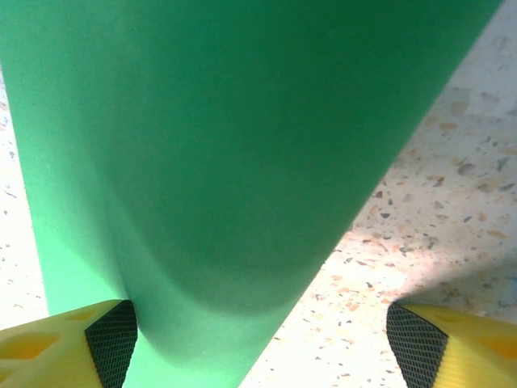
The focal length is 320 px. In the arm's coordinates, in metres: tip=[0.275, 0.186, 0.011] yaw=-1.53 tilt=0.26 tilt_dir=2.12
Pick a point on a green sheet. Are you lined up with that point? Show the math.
Green sheet: at (205, 141)
Where the gripper would land: (266, 307)
Offset right in the image ≈ -0.013 m
Offset up in the image ≈ 0.054 m
Image right, in the arm's axes = (cos(yaw), sin(yaw)) = (cos(-1.53), sin(-1.53)) = (0.041, -0.999)
Image up, in the arm's axes = (-sin(yaw), cos(yaw)) = (0.999, 0.041)
Move = offset right × image right + offset up × image up = -0.013 × (0.041, -0.999) + 0.054 × (0.999, 0.041) = (0.053, 0.015) m
New position = tip + move = (0.275, 0.186) + (0.053, 0.015) = (0.328, 0.201) m
Distance to move = √(0.053² + 0.015²) = 0.055 m
Lined up (within 0.02 m)? 0.055 ≥ 0.02, so no
